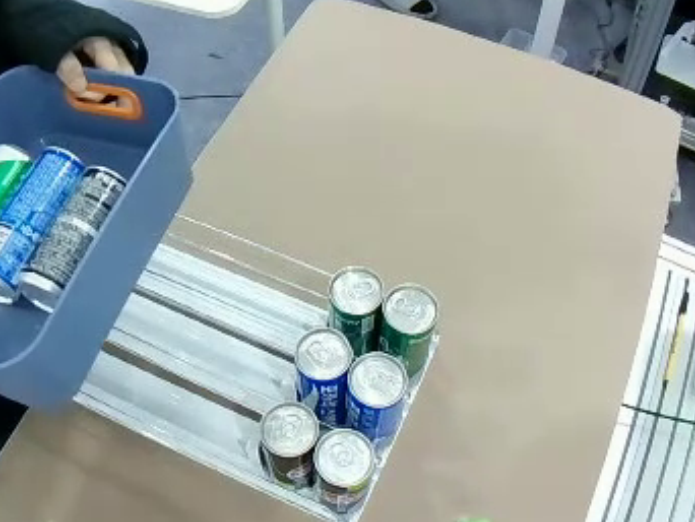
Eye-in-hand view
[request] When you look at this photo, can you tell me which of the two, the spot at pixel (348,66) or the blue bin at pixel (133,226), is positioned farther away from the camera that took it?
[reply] the spot at pixel (348,66)
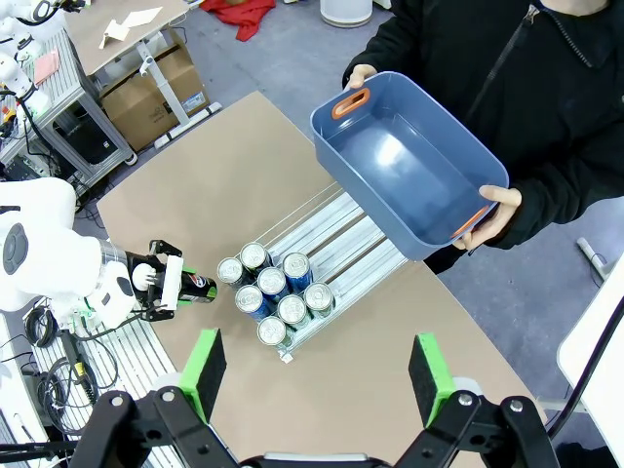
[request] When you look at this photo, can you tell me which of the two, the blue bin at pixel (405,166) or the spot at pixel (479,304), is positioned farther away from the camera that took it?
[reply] the spot at pixel (479,304)
